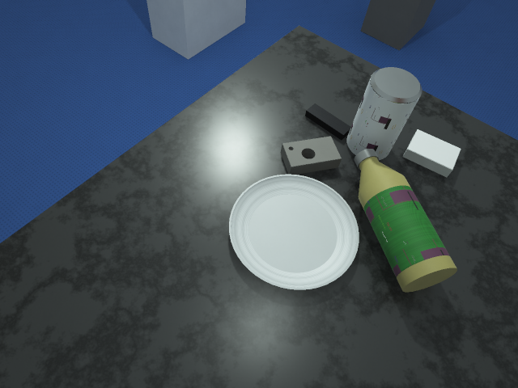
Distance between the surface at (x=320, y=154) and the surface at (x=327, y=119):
8.1 centimeters
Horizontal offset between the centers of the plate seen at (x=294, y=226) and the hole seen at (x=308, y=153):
11.7 centimeters
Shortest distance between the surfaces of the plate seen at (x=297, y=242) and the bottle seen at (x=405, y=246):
1.4 centimeters
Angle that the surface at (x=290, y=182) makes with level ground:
27°
